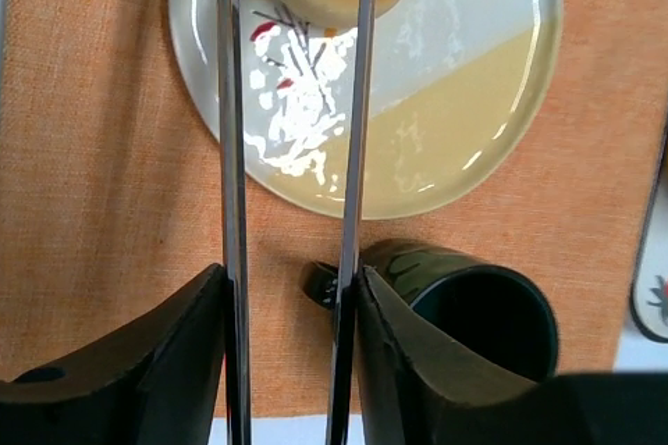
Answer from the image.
What are the coordinates, in mm, of the cup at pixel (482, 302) in a camera-centered frame with axes x forward, y left, z up? 285, -88, -45
